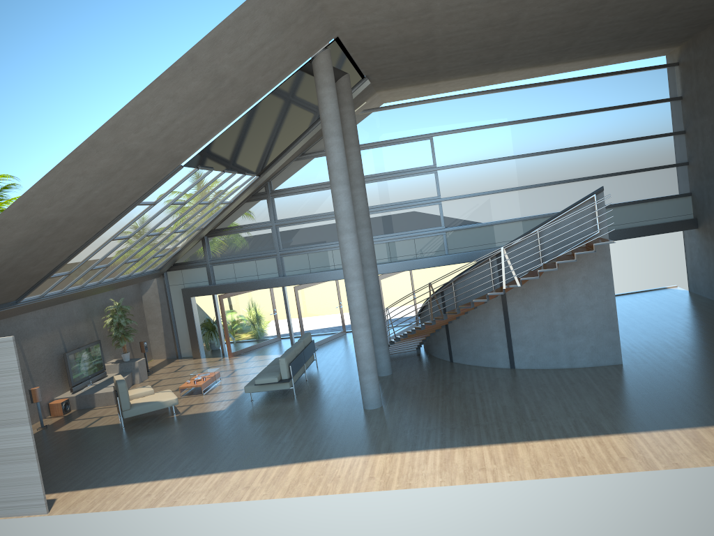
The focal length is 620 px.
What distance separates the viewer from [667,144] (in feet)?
58.3

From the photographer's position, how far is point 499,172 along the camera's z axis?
17.7 m

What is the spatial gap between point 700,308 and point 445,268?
19.5 meters

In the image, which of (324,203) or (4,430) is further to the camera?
(324,203)

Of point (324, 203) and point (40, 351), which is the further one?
point (324, 203)

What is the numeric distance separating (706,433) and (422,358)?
24.5ft

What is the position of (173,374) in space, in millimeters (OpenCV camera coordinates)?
(-5304, 3081, 17917)

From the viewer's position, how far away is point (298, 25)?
986 centimetres

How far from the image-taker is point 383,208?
17931 millimetres

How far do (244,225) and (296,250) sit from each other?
6.05 ft

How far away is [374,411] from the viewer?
12.0 metres

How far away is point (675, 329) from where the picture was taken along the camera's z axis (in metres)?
14.8

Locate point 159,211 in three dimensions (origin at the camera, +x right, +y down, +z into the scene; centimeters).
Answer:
(-441, -127, 1379)

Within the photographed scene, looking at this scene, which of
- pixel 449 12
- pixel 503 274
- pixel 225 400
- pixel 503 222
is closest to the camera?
pixel 449 12

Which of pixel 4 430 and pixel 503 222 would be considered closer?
pixel 4 430

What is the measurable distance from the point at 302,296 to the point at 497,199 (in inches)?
251

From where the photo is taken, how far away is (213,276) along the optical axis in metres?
19.4

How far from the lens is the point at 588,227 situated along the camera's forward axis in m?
12.4

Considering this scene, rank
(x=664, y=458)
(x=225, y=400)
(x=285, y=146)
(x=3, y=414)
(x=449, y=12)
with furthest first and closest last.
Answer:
1. (x=285, y=146)
2. (x=225, y=400)
3. (x=449, y=12)
4. (x=3, y=414)
5. (x=664, y=458)

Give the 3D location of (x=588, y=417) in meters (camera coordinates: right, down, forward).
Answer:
(3.77, 2.43, 10.05)

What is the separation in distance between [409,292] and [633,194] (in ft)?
23.4

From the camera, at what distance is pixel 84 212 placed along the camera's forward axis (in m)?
11.0

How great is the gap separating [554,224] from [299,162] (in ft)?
29.5
